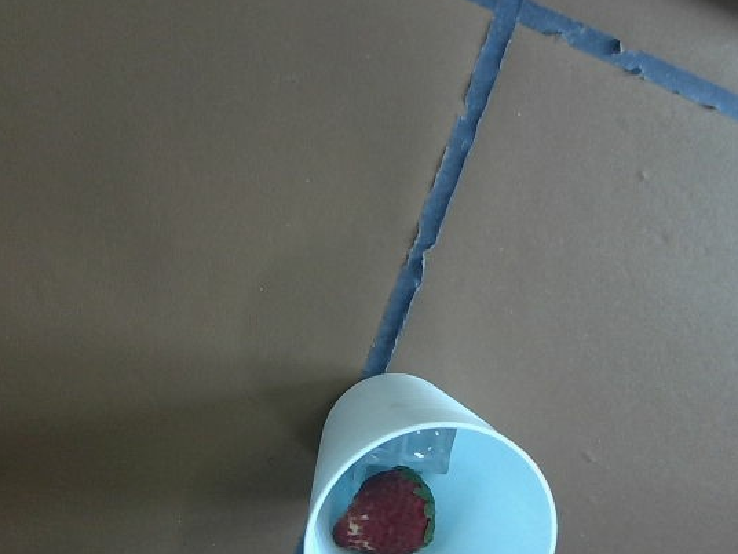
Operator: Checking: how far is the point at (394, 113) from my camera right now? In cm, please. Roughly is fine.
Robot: I'd say 25cm.
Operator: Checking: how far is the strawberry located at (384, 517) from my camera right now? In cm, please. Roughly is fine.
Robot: I'd say 24cm.
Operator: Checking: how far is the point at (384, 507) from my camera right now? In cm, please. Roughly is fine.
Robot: I'd say 24cm.
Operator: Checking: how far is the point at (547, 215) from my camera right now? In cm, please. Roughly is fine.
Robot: I'd say 26cm.
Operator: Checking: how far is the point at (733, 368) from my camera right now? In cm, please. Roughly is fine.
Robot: I'd say 29cm.
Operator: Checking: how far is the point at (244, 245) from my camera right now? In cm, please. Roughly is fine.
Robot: I'd say 25cm.
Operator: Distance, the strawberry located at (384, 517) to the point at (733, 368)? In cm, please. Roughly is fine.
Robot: They're about 17cm apart.
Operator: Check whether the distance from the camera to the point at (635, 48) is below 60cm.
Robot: Yes.
